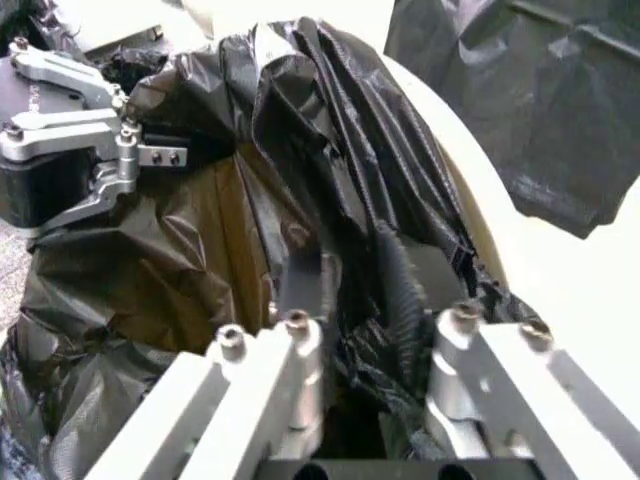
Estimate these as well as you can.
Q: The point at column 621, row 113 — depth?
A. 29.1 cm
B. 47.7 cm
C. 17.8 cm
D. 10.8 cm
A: A
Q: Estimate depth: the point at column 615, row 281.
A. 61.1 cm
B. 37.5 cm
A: B
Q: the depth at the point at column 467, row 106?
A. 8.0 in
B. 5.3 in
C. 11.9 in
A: C
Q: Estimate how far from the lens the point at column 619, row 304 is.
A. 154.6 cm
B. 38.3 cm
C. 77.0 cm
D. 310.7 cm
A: B
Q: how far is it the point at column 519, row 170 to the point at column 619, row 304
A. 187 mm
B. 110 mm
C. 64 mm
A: A
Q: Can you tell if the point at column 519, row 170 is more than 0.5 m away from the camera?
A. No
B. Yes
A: A
